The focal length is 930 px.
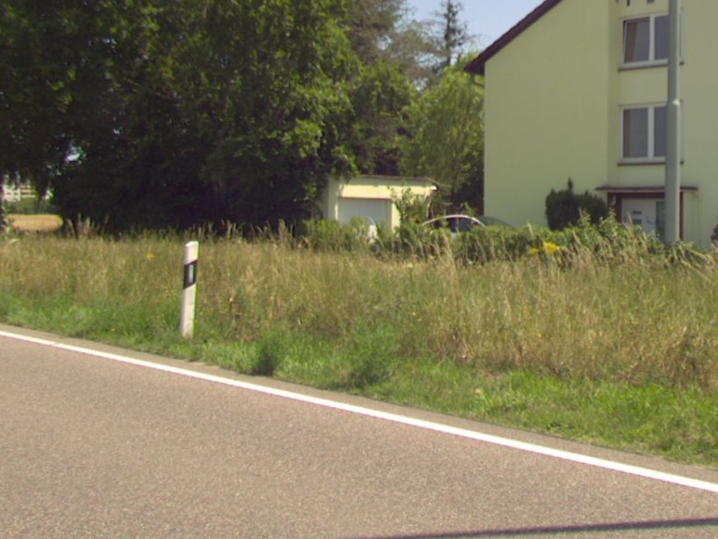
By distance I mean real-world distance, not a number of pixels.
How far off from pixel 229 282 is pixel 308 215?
20078mm

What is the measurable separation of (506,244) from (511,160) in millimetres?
6492

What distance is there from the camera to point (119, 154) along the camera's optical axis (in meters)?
34.4

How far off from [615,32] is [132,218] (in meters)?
19.2

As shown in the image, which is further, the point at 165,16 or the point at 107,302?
the point at 165,16

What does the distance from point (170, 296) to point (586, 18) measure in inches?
785

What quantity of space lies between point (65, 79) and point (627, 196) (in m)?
18.3

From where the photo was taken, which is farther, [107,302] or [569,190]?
[569,190]

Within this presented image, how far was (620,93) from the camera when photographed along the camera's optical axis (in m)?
26.7

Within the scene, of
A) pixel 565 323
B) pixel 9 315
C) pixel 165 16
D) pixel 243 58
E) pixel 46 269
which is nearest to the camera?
pixel 565 323

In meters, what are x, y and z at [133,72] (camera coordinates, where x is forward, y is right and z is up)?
(31.49, -7.51, 6.45)

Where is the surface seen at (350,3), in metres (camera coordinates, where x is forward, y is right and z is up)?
(32.76, -0.28, 9.27)

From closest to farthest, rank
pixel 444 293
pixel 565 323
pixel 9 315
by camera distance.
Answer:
pixel 565 323
pixel 444 293
pixel 9 315

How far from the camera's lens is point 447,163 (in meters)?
38.0

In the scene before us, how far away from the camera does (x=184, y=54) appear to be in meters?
30.1

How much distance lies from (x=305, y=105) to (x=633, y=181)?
33.1 ft

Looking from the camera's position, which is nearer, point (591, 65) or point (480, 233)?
point (480, 233)

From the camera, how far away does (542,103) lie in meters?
27.9

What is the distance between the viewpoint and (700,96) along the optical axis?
2497 centimetres

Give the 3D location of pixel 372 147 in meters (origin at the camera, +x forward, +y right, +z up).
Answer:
(46.21, 0.69, 5.94)

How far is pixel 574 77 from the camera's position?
27.1m

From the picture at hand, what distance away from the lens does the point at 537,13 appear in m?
27.8

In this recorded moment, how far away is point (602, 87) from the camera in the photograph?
86.9 feet
